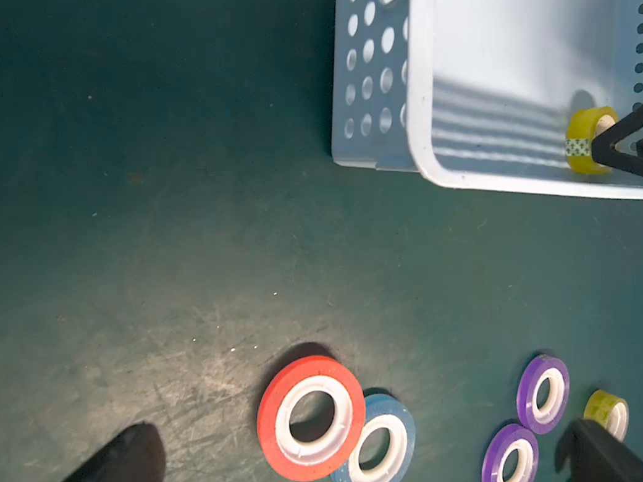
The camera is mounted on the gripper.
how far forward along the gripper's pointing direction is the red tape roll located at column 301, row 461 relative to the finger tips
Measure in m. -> 0.061 m.
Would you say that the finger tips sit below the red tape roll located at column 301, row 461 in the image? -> No.
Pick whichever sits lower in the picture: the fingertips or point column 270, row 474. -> Point column 270, row 474.
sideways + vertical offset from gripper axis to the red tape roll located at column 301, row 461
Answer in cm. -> 3.2 cm left and 11.8 cm down.
